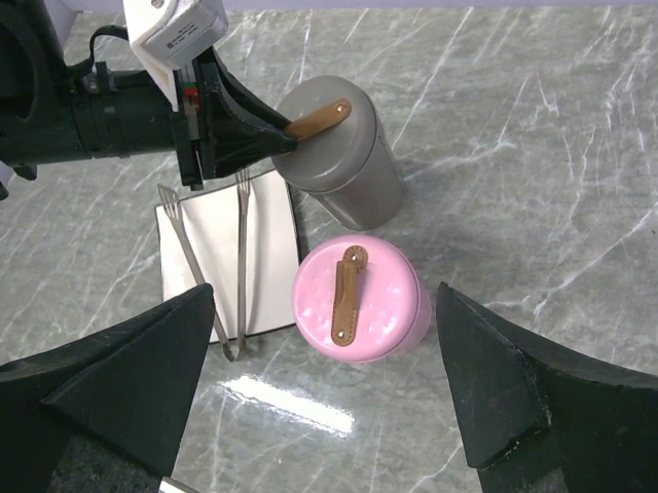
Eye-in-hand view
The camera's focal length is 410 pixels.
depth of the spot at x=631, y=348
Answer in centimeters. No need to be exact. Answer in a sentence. The spot at x=631, y=348 lies at roughly 40 cm from the camera.
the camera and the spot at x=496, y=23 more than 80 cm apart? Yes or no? No.
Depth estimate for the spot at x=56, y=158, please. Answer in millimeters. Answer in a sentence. From where the picture was taken, the spot at x=56, y=158 is about 262 mm away.
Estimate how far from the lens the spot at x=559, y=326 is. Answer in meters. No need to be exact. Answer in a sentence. The camera sees the spot at x=559, y=326 at a depth of 0.42 m.
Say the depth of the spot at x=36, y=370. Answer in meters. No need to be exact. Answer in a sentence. The distance between the lens and the spot at x=36, y=370 is 0.07 m.
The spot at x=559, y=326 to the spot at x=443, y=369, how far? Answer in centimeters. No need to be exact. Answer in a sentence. The straight-line distance between the spot at x=559, y=326 and the spot at x=443, y=369 is 13 cm.
